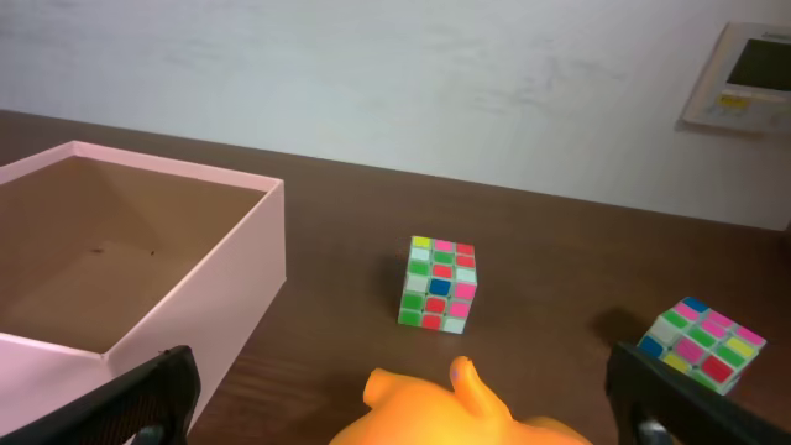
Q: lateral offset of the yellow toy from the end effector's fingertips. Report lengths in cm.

1.5 centimetres to the right

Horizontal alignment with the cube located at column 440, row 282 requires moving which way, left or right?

right

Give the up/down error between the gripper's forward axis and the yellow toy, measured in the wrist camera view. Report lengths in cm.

10.4 centimetres down

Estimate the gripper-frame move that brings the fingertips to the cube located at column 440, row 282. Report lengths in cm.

3.7 centimetres to the right, 10.3 centimetres down and 19.4 centimetres forward

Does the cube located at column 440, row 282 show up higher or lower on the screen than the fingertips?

higher

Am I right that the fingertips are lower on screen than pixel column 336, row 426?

no

